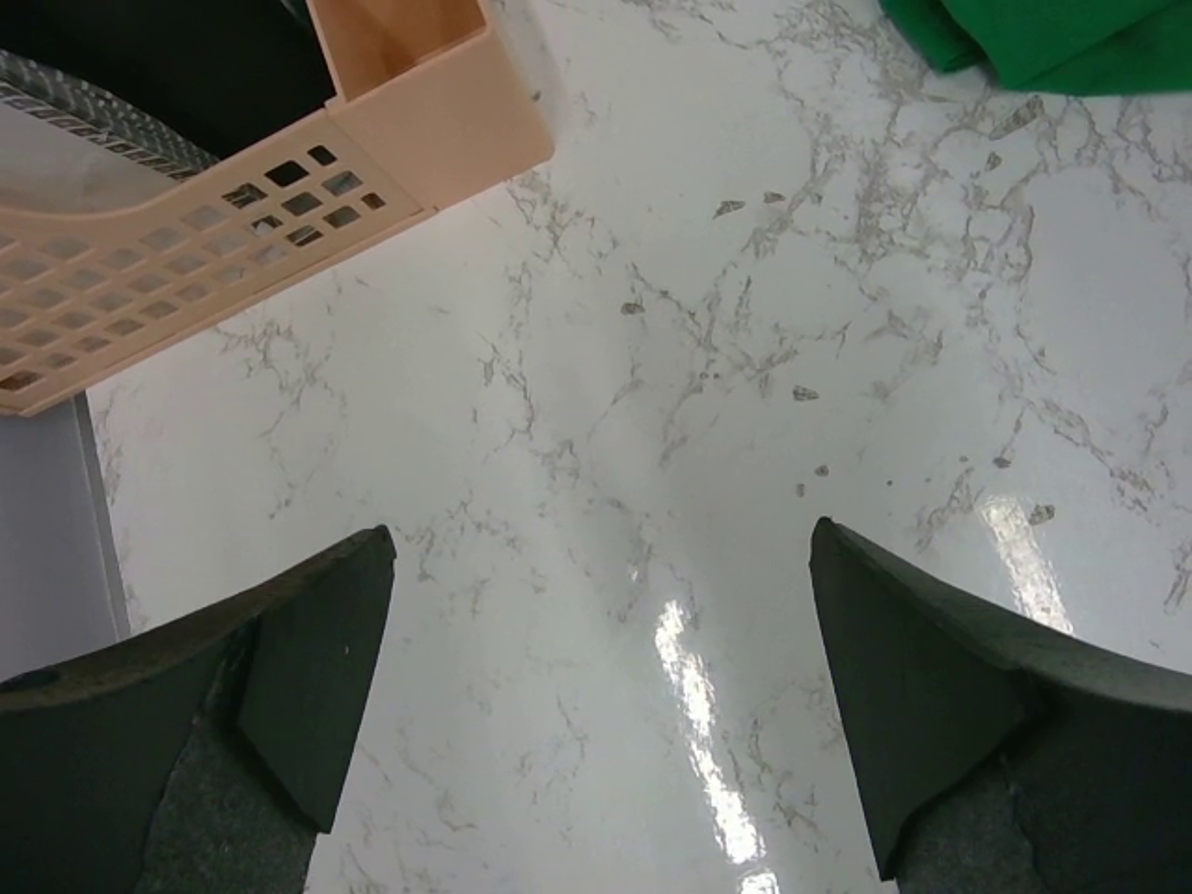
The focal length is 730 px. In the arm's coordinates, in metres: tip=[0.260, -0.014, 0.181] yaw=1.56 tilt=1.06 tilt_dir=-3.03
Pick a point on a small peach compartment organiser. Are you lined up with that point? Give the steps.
Small peach compartment organiser: pixel (433, 120)
Spot straight below the gripper: (692, 556)
Error right in the image ≈ -0.092 m
Error up in the image ≈ 0.174 m
Image right, in the arm's axes = (cos(yaw), sin(yaw)) = (cos(1.56), sin(1.56)) = (0.011, 1.000)
Image up, in the arm's axes = (-sin(yaw), cos(yaw)) = (-1.000, 0.011)
Move = error right · image right + error up · image up = -0.092 · (0.011, 1.000) + 0.174 · (-1.000, 0.011) = (-0.175, -0.090) m
Goal = tip + move = (0.260, -0.014) + (-0.175, -0.090) = (0.085, -0.104) m
Distance to move = √((-0.175)² + (-0.090)²) = 0.197 m
Lined up (within 0.02 m)? 0.197 ≥ 0.02, so no
